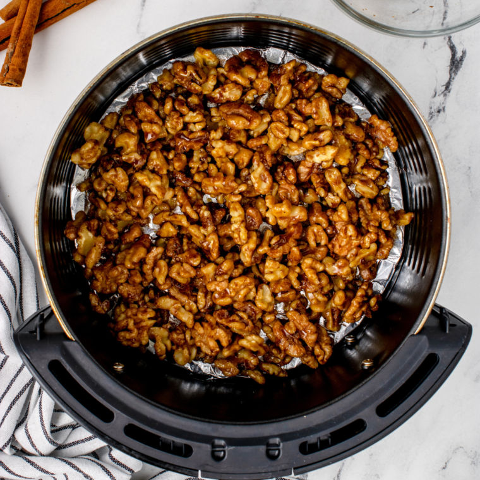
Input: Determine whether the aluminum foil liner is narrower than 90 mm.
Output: No
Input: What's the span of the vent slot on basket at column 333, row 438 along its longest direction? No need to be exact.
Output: around 34 mm
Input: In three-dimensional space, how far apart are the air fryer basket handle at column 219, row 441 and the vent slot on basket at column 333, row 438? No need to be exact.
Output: That's roughly 55 mm.
